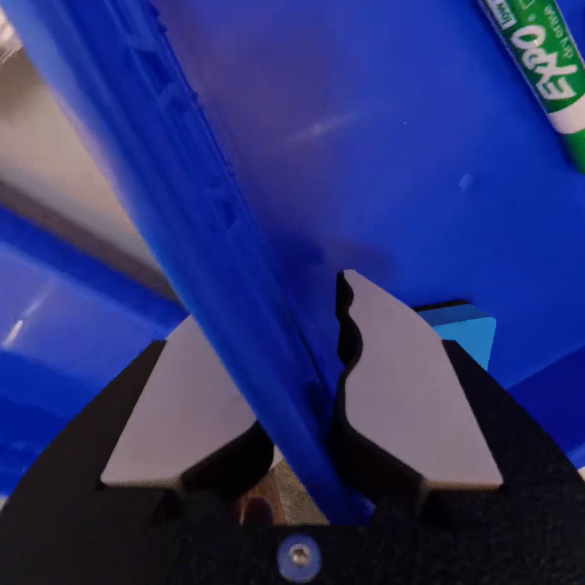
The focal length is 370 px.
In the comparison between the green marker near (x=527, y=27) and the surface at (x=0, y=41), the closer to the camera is the green marker near (x=527, y=27).
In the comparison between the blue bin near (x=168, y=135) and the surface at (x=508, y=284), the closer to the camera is the blue bin near (x=168, y=135).
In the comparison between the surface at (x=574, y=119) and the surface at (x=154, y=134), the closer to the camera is the surface at (x=154, y=134).
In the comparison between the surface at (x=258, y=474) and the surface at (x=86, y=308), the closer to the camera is the surface at (x=258, y=474).
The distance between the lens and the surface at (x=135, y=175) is 5.2 cm.
